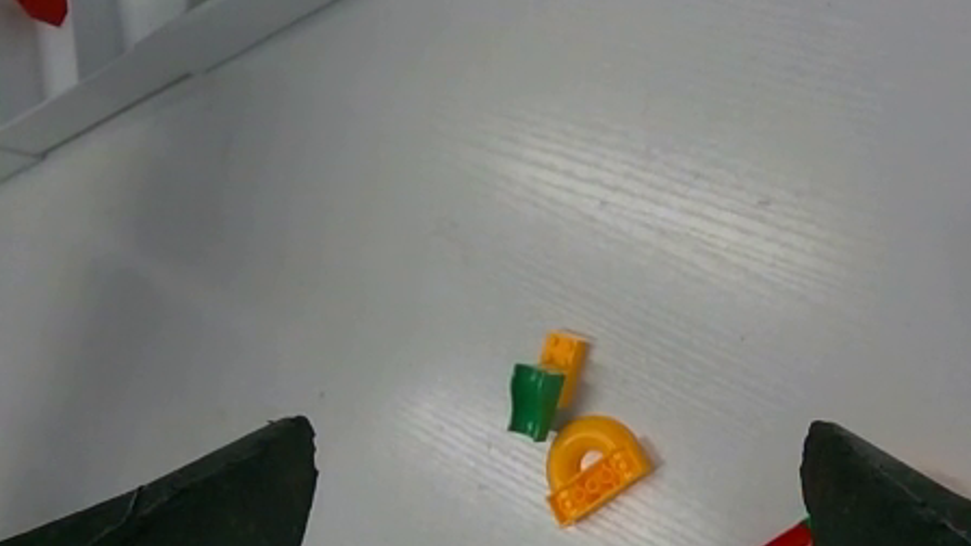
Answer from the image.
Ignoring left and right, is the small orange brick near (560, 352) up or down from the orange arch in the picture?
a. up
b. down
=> a
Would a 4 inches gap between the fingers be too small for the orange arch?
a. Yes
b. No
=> b
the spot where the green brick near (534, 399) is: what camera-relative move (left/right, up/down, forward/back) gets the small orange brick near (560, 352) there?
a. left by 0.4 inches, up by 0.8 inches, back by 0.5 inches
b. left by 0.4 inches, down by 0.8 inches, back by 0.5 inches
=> b
